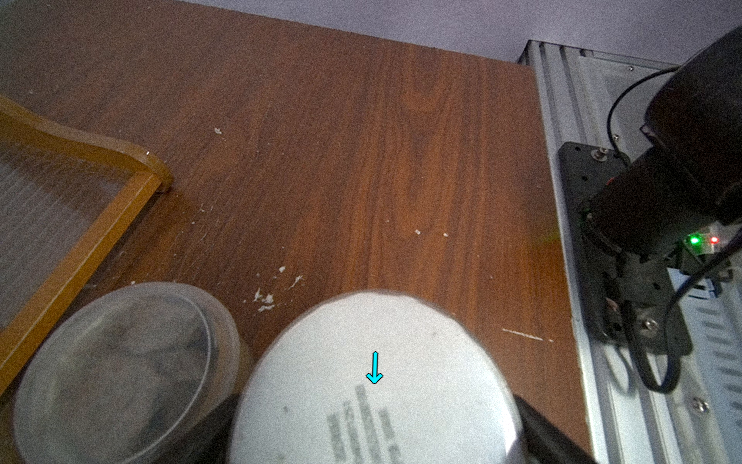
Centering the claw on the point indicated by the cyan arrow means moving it 0.1 centimetres right and 2.1 centimetres up.
